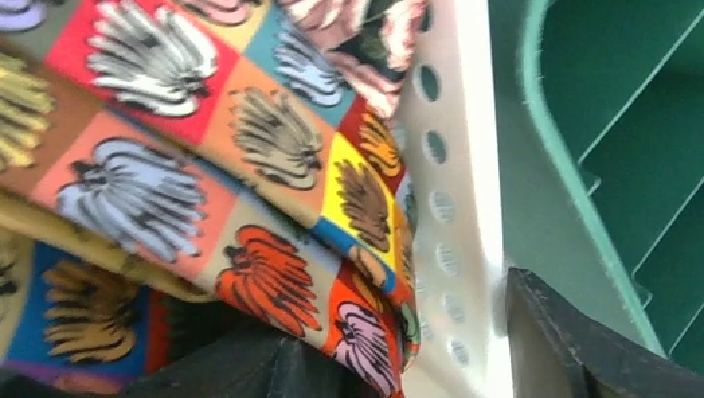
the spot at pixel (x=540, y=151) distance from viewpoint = 13.4 centimetres
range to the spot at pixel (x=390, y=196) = 11.6 centimetres
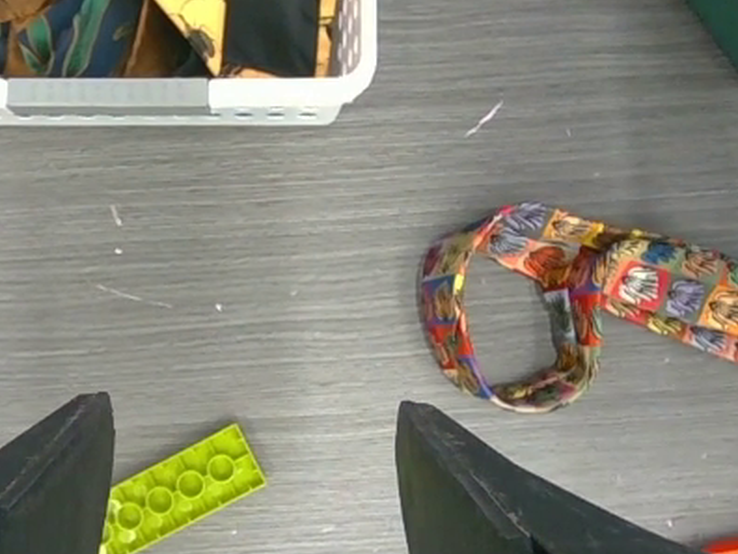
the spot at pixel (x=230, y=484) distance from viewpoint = 36.9 centimetres
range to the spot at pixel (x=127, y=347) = 37.8 centimetres
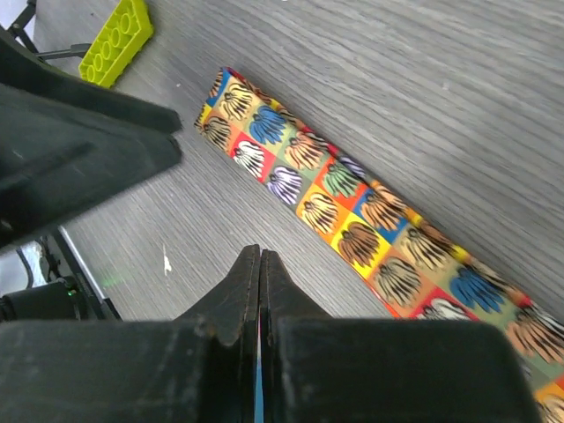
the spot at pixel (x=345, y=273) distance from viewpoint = 18.1 centimetres
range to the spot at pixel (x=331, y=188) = 16.8 centimetres
